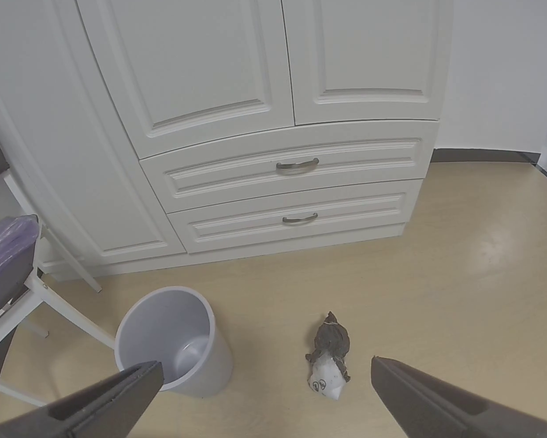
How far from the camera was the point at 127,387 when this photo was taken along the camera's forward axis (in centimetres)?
5.3

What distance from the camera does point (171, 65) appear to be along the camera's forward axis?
0.410 metres

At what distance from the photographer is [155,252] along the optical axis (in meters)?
0.757

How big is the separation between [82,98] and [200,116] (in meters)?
0.296

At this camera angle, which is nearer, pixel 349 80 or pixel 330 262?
pixel 349 80

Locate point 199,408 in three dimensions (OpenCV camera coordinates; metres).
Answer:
(-0.190, 0.481, 0.447)

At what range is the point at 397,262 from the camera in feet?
2.423

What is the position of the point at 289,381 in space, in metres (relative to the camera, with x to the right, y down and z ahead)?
(0.045, 0.407, 0.492)

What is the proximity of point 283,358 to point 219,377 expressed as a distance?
183mm

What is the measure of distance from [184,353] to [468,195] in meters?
1.437

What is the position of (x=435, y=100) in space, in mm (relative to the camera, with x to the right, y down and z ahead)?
(411, -313, 490)

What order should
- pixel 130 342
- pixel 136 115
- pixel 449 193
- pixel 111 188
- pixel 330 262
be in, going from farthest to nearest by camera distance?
pixel 449 193 → pixel 330 262 → pixel 111 188 → pixel 136 115 → pixel 130 342

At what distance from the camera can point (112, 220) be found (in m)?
0.643

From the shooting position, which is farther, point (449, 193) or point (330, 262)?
point (449, 193)

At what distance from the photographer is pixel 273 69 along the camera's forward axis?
0.445m

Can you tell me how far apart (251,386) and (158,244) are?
0.544 meters

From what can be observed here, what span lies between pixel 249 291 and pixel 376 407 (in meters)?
0.497

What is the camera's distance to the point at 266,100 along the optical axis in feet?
1.594

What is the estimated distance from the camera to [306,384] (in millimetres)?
482

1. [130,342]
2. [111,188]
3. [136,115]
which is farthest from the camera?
[111,188]

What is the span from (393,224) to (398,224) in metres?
0.023

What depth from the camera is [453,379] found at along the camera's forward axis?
16.63 inches

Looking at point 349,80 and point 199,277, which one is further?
point 199,277
